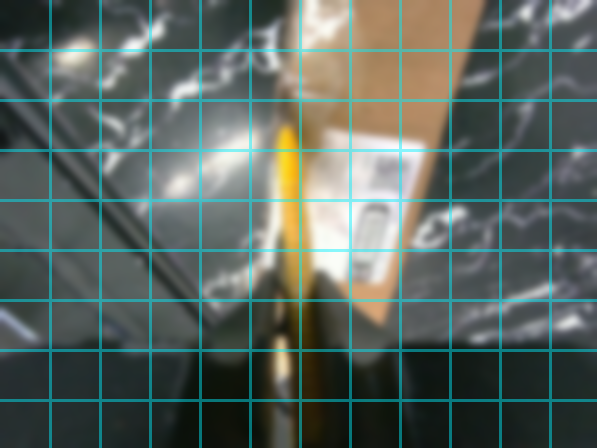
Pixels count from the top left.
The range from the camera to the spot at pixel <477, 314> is 30 centimeters.
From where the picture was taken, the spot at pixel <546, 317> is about 31 centimeters away.
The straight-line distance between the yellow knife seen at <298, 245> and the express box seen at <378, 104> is 7 centimeters.
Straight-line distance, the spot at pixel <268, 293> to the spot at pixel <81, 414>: 8 centimeters.
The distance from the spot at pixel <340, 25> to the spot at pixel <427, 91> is 5 centimeters.
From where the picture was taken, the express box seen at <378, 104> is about 15 centimeters away.
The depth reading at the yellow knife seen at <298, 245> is 12 centimeters.
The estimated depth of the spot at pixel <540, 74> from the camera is 21 centimeters.
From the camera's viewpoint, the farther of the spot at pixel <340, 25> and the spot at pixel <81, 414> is the spot at pixel <340, 25>.
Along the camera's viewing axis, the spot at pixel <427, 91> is 15 centimeters out.
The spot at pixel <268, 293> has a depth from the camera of 11 centimeters.
